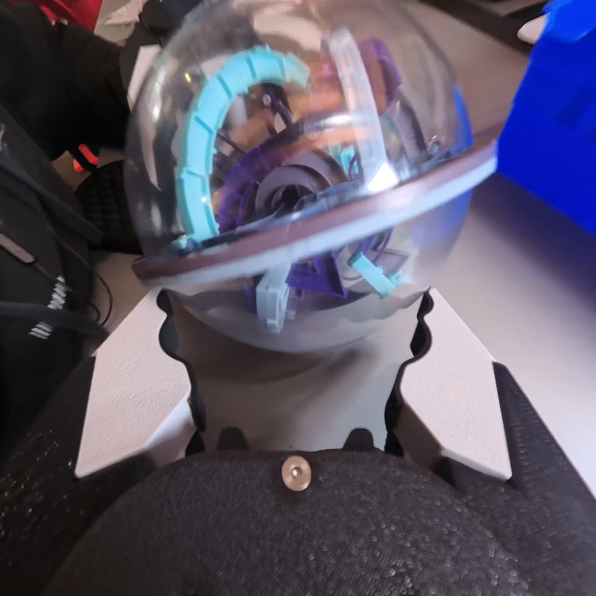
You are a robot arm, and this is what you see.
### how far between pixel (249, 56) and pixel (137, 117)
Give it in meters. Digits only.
0.048

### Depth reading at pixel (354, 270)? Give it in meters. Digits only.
0.089

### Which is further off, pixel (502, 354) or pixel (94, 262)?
pixel (94, 262)

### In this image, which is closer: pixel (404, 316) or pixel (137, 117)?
pixel (137, 117)

